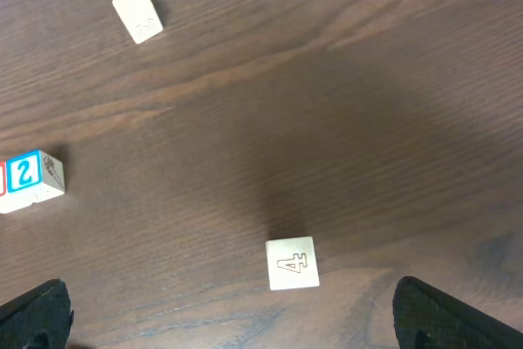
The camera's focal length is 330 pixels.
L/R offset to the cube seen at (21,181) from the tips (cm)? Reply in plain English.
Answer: Centering the tool tip on the cube seen at (21,181) calls for a sideways translation of 16.0 cm to the left.
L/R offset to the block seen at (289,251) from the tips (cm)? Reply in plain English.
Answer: Centering the tool tip on the block seen at (289,251) calls for a sideways translation of 3.9 cm to the right.
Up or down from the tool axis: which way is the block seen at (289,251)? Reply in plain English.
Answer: In the gripper's own frame, pointing straight at the block seen at (289,251) requires the gripper to move down.
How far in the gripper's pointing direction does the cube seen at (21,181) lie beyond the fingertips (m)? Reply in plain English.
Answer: Looking down the gripper's axis, the fingertips are behind the cube seen at (21,181) by 0.160 m.
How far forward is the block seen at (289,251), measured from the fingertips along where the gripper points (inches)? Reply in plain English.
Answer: To be level with the block seen at (289,251), the gripper must still advance 3.9 in.
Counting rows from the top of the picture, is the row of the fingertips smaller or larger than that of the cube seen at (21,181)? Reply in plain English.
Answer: The row number is larger for the fingertips.
